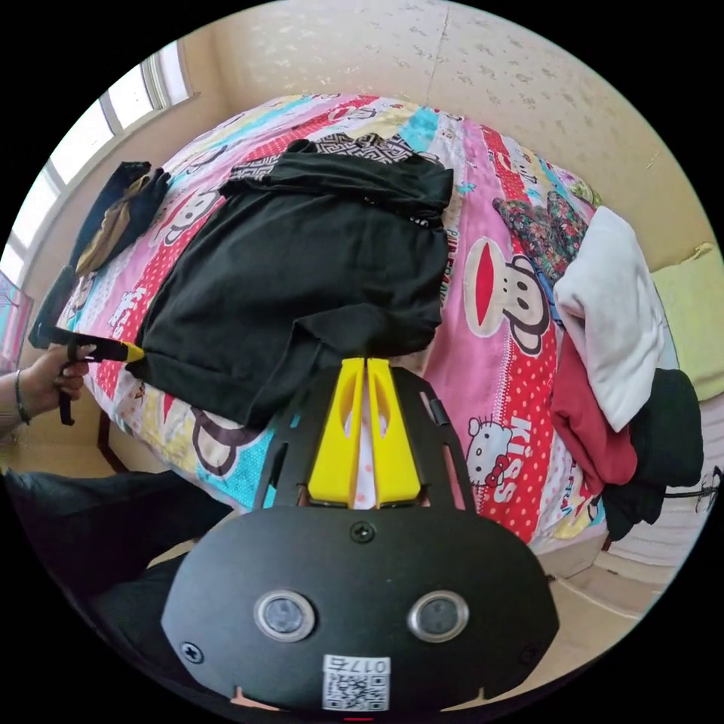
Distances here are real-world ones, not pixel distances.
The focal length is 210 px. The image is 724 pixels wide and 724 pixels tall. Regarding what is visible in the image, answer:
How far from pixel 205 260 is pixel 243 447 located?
0.913 ft

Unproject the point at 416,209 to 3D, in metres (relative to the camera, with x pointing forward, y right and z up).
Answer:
(0.275, 0.085, 0.259)

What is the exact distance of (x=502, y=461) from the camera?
0.20 metres

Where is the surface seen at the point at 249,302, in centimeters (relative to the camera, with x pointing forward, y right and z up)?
(22.4, -13.6, 8.2)

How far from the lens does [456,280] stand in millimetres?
276

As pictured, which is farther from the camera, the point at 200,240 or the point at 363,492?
the point at 200,240

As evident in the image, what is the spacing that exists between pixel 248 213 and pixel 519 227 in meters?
0.48

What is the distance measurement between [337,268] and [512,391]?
0.883 ft

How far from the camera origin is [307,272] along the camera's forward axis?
0.768 feet

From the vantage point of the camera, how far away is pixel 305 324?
215 millimetres

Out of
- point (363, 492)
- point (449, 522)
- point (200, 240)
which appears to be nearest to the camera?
point (449, 522)

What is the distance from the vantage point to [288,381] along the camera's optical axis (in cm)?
20.2

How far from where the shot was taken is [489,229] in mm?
302

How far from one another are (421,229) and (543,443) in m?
0.36

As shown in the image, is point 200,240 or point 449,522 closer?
point 449,522

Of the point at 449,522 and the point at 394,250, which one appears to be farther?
the point at 394,250

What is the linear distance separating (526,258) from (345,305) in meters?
0.36

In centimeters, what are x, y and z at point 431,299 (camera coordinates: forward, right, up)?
(25.1, 8.6, 9.2)

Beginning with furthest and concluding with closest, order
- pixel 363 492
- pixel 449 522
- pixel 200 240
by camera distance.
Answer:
pixel 200 240, pixel 363 492, pixel 449 522

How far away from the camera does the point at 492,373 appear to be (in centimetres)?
23.8

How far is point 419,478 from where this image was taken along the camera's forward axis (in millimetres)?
63

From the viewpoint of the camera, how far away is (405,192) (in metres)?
0.28

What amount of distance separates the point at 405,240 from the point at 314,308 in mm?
169
